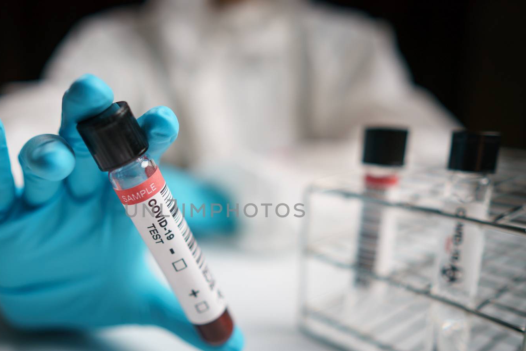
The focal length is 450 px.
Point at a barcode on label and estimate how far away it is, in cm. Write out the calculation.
Pixel: (187, 234)
Edge pixels: (163, 187), (213, 286)
Size in the image = sqrt((213 - 163)^2 + (286 - 187)^2) = 111 px
Physical size: about 4.2 cm
Distance = focal length * physical size / size in the image = 450 * 4.2 / 111 = 17.0 cm
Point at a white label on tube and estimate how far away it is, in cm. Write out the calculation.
Pixel: (173, 249)
Edge pixels: (138, 185), (212, 320)
Size in the image = sqrt((212 - 138)^2 + (320 - 185)^2) = 154 px
Physical size: about 5.7 cm
Distance = focal length * physical size / size in the image = 450 * 5.7 / 154 = 16.7 cm
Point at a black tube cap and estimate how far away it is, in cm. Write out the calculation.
Pixel: (113, 136)
Edge pixels: (85, 119), (141, 154)
Size in the image = sqrt((141 - 85)^2 + (154 - 119)^2) = 66 px
Physical size: about 2.1 cm
Distance = focal length * physical size / size in the image = 450 * 2.1 / 66 = 14.3 cm
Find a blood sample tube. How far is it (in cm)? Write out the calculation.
Pixel: (157, 217)
Edge pixels: (101, 112), (225, 341)
Size in the image = sqrt((225 - 101)^2 + (341 - 112)^2) = 260 px
Physical size: about 9.3 cm
Distance = focal length * physical size / size in the image = 450 * 9.3 / 260 = 16.1 cm
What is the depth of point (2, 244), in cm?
19.5
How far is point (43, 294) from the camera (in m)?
0.212
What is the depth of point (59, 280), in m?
0.216
